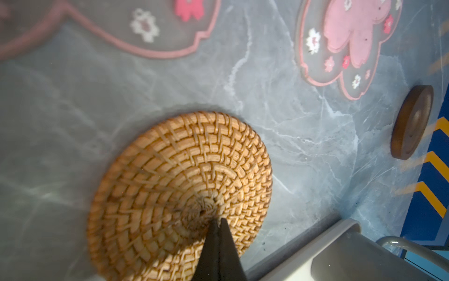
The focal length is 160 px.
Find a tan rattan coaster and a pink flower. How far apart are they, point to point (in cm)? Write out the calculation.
Tan rattan coaster: pixel (192, 173), depth: about 8.1 cm
Pink flower: pixel (190, 10), depth: about 7.0 cm
Gap across the image: about 7.0 cm
Depth gap = 8.1 - 7.0 = 1.1 cm
Total distance = sqrt(gap across the image^2 + depth gap^2) = sqrt(7.0^2 + 1.1^2) = 7.1 cm
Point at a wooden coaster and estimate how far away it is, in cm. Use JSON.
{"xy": [406, 132], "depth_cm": 22.4}
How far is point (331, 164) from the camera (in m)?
0.163
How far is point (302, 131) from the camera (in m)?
0.128
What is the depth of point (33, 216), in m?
0.060
